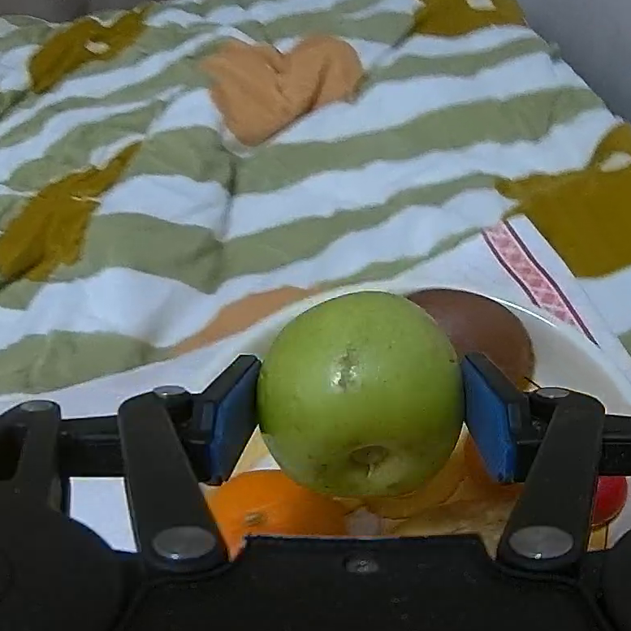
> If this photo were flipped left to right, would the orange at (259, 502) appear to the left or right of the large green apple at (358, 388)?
Right.
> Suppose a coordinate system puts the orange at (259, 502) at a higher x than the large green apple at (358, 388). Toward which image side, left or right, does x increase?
Left.
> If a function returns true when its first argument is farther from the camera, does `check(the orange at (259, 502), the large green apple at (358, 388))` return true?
Yes.
